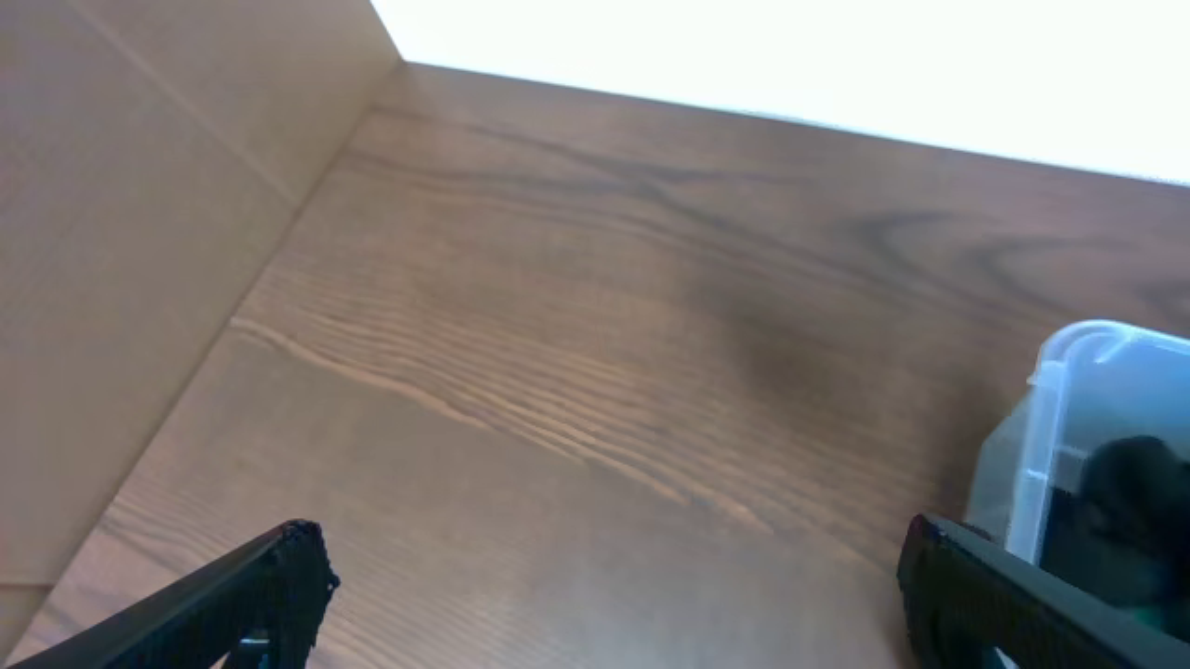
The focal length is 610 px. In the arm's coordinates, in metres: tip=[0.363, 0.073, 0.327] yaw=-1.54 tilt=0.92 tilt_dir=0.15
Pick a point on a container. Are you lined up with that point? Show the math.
Container: at (1109, 383)
Where the gripper would land if it went straight down: (677, 609)
Offset right in the image ≈ 0.242 m
Offset up in the image ≈ 0.109 m
Image right, in the arm's axes = (cos(yaw), sin(yaw)) = (cos(-1.54), sin(-1.54)) = (0.031, -1.000)
Image up, in the arm's axes = (-sin(yaw), cos(yaw)) = (1.000, 0.031)
Move = offset right · image right + offset up · image up = 0.242 · (0.031, -1.000) + 0.109 · (1.000, 0.031) = (0.117, -0.239) m
Target = tip + move = (0.363, 0.073) + (0.117, -0.239) = (0.480, -0.166) m
Distance to move = √(0.117² + (-0.239)²) = 0.266 m
Lined up (within 0.02 m)? 0.266 ≥ 0.02, so no
